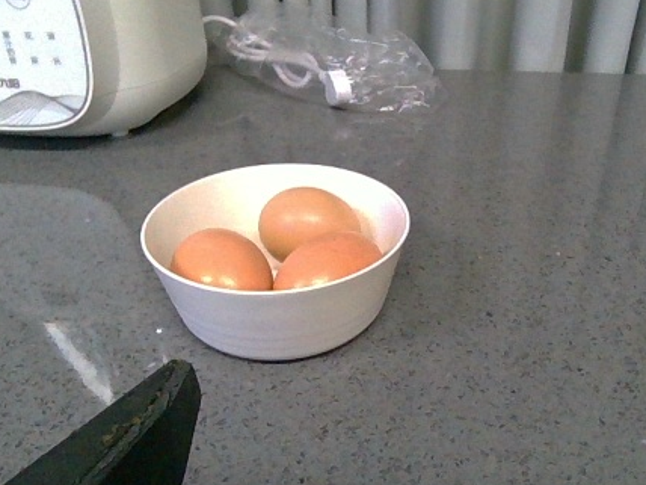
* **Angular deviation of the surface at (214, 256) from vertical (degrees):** 77 degrees
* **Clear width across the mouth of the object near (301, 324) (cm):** 11.3 centimetres
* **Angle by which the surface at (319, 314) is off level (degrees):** 75 degrees
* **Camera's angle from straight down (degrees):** 59 degrees
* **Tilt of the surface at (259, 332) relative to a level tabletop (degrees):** 74 degrees
